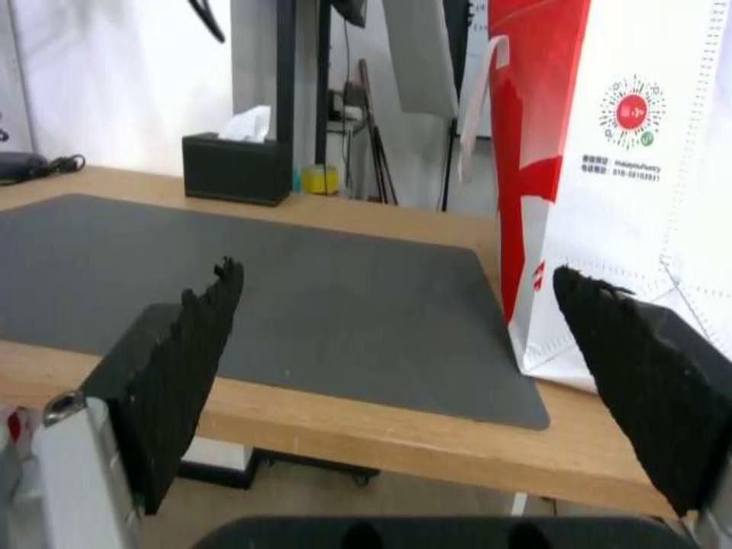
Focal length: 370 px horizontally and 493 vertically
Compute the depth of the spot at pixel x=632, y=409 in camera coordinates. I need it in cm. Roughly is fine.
approximately 9cm

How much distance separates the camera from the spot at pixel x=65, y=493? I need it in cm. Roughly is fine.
approximately 6cm

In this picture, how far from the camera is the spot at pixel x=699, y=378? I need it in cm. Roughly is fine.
approximately 8cm

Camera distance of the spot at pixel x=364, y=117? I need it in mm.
approximately 2621mm

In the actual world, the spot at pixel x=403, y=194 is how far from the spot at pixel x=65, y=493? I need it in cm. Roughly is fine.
approximately 317cm

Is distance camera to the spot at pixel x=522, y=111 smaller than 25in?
yes

